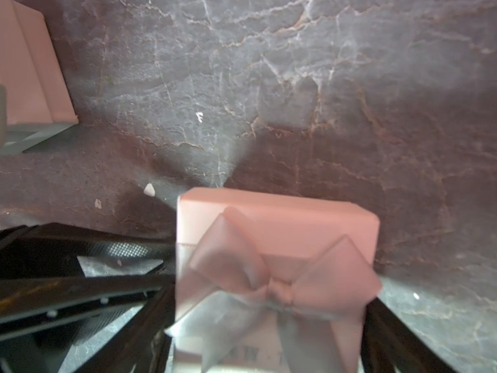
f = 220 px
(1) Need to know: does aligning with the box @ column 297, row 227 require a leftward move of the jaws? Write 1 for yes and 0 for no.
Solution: 0
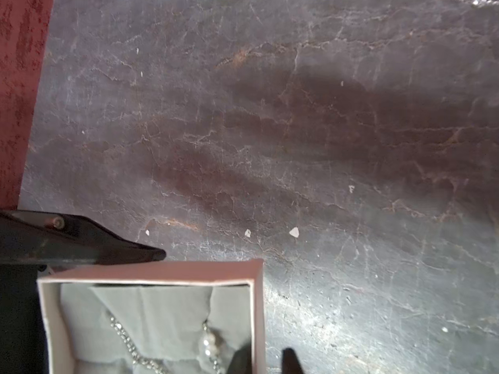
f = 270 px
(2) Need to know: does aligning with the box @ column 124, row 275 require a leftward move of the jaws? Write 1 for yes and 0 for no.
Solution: 1
